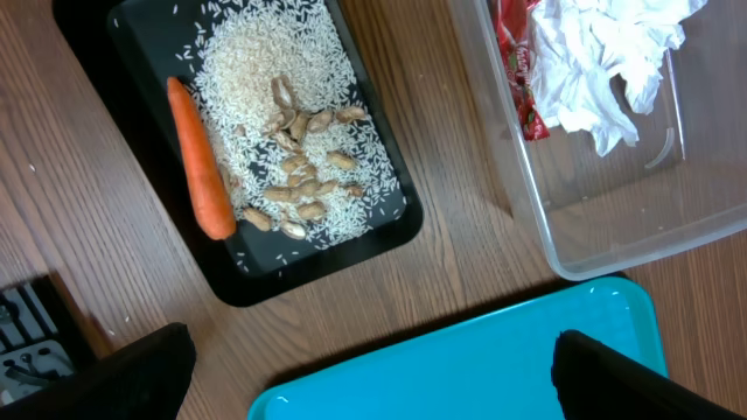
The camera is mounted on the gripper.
the carrot measured length (cm) = 13.5
distance from camera to the black tray (cm) = 30.0
breadth of the carrot (cm) = 2.3
